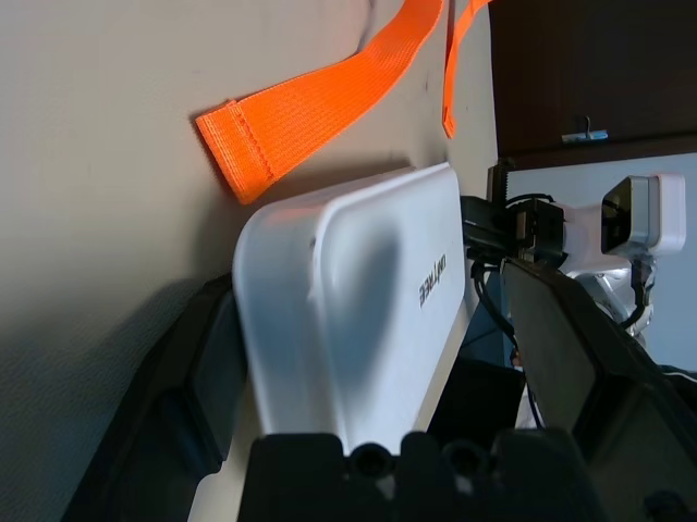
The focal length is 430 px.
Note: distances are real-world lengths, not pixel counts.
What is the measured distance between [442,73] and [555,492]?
1.235 ft

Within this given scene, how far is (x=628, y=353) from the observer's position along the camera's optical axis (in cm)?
7.7

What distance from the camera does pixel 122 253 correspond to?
3.52 inches

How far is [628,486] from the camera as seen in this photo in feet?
0.232

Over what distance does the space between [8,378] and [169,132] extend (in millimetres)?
60

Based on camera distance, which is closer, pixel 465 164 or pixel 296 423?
pixel 296 423

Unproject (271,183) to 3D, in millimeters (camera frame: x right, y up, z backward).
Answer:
(-24, 25, -131)

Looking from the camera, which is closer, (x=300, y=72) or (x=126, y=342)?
(x=126, y=342)

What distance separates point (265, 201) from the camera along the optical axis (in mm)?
136

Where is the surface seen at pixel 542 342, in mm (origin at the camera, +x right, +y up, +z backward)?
(45, -18, -99)

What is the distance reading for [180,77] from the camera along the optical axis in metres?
0.103

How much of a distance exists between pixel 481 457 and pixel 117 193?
0.084 meters

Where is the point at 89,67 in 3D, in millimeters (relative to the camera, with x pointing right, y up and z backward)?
(-50, 38, -82)

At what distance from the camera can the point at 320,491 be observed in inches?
2.33

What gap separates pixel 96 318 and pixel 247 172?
5.6 centimetres

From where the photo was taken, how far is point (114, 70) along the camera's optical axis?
8.7 cm

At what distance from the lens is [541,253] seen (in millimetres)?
301

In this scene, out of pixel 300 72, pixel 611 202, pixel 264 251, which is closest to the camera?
pixel 264 251

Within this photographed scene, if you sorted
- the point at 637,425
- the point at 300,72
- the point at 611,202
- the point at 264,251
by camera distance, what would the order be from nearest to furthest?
the point at 637,425, the point at 264,251, the point at 300,72, the point at 611,202

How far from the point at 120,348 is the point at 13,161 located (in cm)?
4.1

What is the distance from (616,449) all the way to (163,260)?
0.099 meters

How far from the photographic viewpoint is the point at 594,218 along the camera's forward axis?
300 millimetres

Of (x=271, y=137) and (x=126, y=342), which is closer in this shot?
(x=126, y=342)
